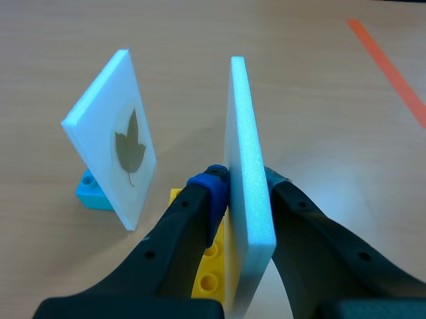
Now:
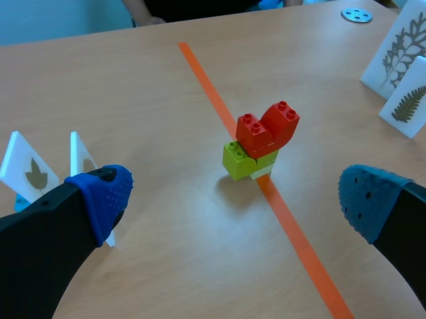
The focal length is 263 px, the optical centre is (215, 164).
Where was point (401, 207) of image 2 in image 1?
on the gripper
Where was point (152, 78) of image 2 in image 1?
[310, 54]
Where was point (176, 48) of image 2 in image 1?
[345, 25]
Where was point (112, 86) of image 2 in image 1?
[253, 51]
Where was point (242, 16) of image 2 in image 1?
out of view
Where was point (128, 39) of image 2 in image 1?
[278, 3]
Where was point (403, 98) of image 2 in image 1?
out of view
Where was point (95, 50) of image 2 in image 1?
[235, 6]
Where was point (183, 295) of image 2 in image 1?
out of view
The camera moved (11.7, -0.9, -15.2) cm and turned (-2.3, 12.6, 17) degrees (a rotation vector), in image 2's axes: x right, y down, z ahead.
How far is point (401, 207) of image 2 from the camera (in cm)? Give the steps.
Match in image 1: it moves with the camera, so can't triangulate
Estimated depth ≈ 7.9 cm
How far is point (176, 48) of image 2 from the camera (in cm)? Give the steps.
Match in image 1: (345, 25)
Lens distortion: small
With the camera's turn undone = (345, 25) rotated by (2.3, -12.6, -17) degrees = (238, -2)
Shift in x = 238 - 176 = 62 px
Pixels from centre = 238 - 215 = 23 px
Depth = (focal length * move right - pixels from centre * move ahead) / shift = (263 * 11.7 - 23 * (-15.2)) / 62 = (3077.1 - (-349.6)) / 62 = 3426.7 / 62 = 55.3 cm
